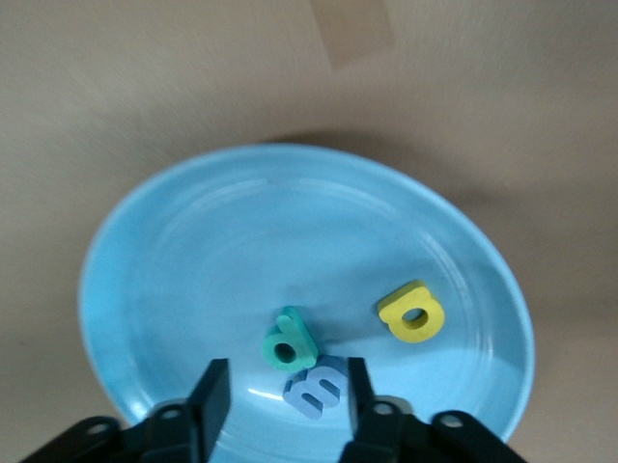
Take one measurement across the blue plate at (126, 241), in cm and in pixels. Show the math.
Actual span ~ 18.3 cm
Edges: (79, 303), (524, 303)
Span in the image = 524 - 79 = 445 px
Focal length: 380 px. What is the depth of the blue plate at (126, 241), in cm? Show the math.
Distance = focal length * actual span / span in the image = 380 * 18.3 / 445 = 15.6 cm
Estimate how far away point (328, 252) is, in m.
0.162
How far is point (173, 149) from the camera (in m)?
0.159
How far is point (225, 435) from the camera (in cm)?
21.1
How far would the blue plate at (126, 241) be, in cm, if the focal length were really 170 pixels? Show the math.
Distance = focal length * actual span / span in the image = 170 * 18.3 / 445 = 7.0 cm
